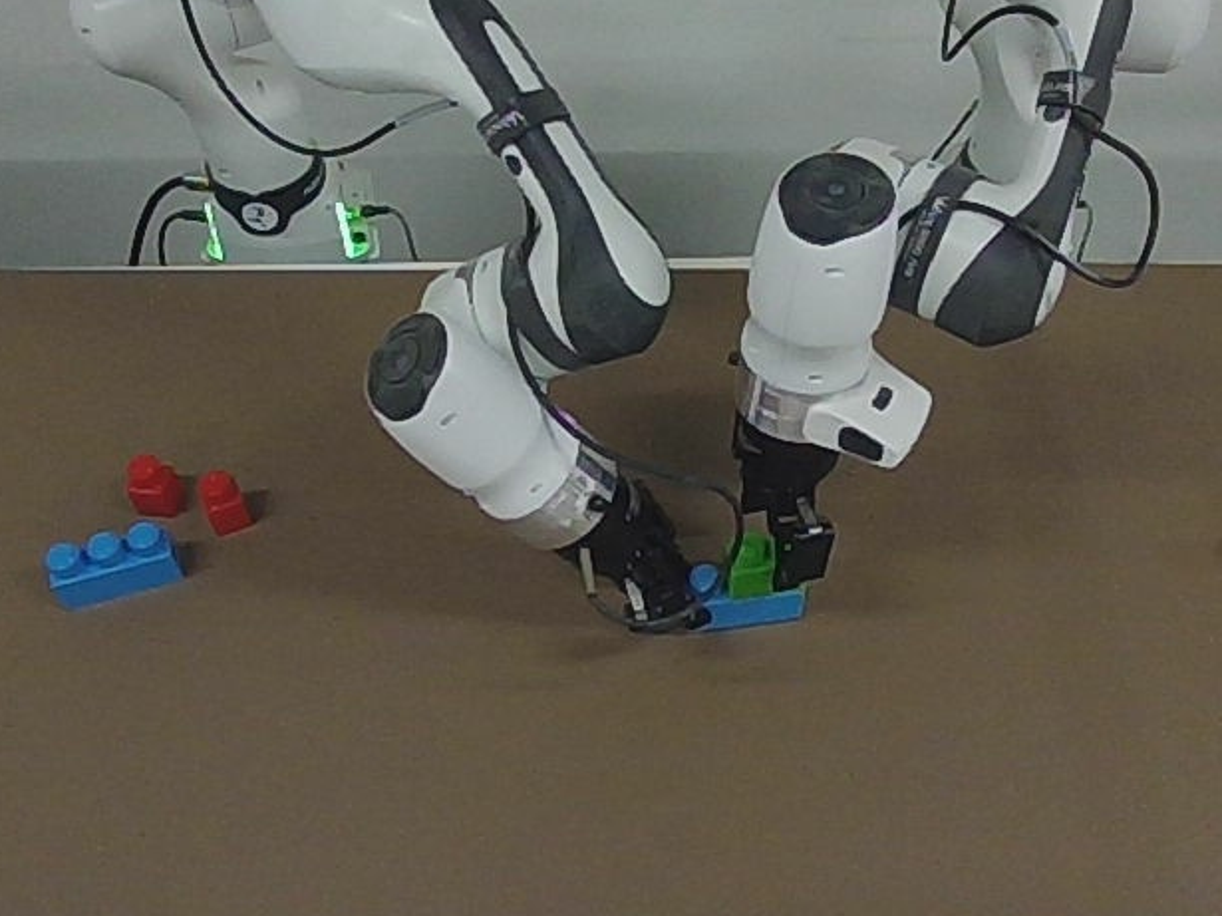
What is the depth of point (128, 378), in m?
1.142
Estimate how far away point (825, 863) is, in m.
0.890
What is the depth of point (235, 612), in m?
1.001
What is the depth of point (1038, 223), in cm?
74.7
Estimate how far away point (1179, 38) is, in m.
1.118
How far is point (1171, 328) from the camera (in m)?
1.200
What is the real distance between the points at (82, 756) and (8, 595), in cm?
17.2
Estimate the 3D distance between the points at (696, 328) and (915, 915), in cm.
58.7
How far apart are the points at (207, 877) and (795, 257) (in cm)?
59.8
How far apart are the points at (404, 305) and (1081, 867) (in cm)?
79.3
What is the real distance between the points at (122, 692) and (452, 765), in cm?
27.1
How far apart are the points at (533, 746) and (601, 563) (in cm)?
16.5
